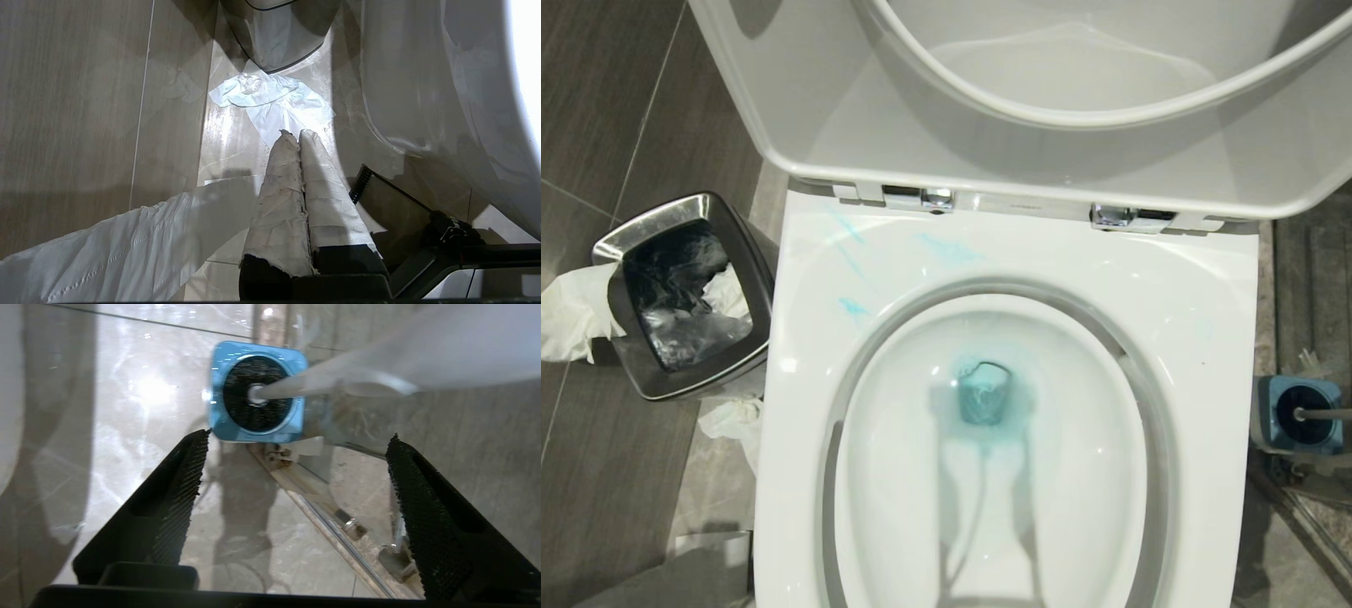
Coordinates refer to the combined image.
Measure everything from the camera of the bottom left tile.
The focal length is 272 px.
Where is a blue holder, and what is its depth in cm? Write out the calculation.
Location: (219, 418)
Edge pixels: (253, 442), (260, 345)
Size in the image = √((260 - 253)² + (442 - 345)²) = 97 px
Real size ≈ 10.0 cm
Distance = focal length · real size / size in the image = 272 · 10.0 / 97 = 28.0 cm
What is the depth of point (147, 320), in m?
0.390
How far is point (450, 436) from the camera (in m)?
0.520
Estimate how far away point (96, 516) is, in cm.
42.2
